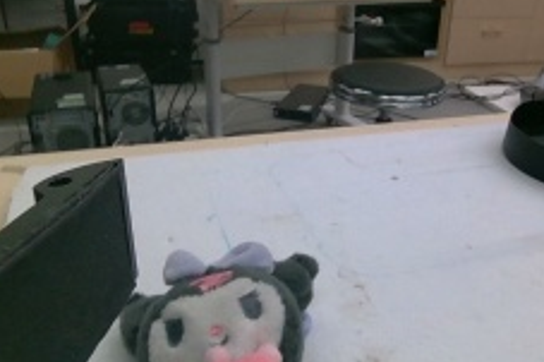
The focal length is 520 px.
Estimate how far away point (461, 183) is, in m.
0.411
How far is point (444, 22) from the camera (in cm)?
292.1
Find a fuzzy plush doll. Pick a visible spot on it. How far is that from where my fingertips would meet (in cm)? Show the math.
Where the fingertips would meet: at (372, 187), depth ≈ 11.4 cm
Fuzzy plush doll: at (228, 322), depth ≈ 18.5 cm
Forward = object depth - fingertip depth = 18.5 - 11.4 = 7.1 cm
Right of the fingertips ≈ -4.5 cm
Down from the fingertips ≈ 5.3 cm
Total distance = √(forward² + right² + down²) = √(7.1² + (-4.5)² + 5.3²) = 9.9 cm
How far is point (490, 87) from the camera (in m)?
2.885
